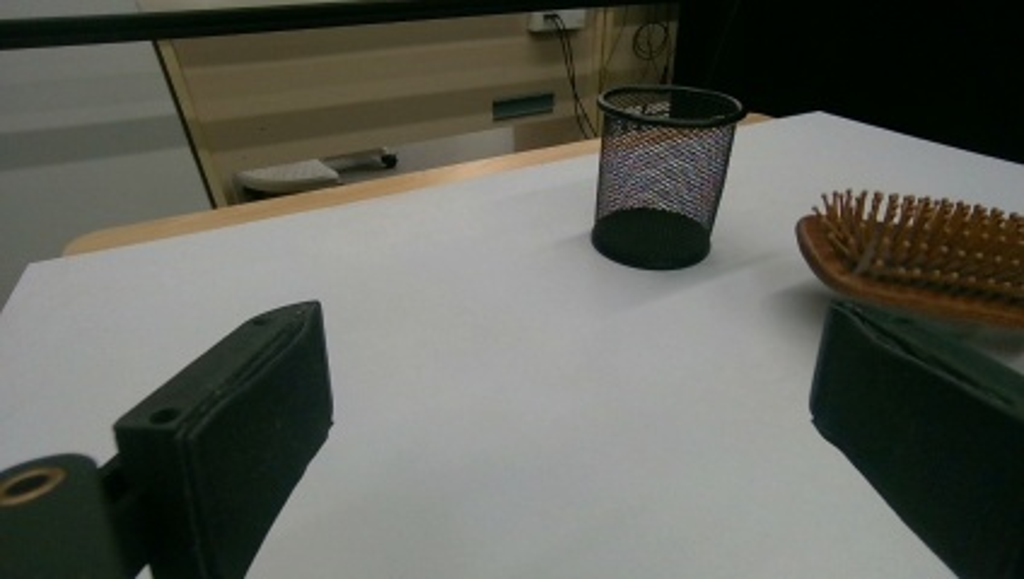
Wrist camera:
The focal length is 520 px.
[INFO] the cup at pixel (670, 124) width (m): 0.075
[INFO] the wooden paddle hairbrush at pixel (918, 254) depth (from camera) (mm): 252
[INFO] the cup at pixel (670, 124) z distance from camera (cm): 28.8
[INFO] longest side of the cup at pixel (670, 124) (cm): 12.6
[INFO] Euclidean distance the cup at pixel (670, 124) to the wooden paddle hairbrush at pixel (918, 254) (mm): 138
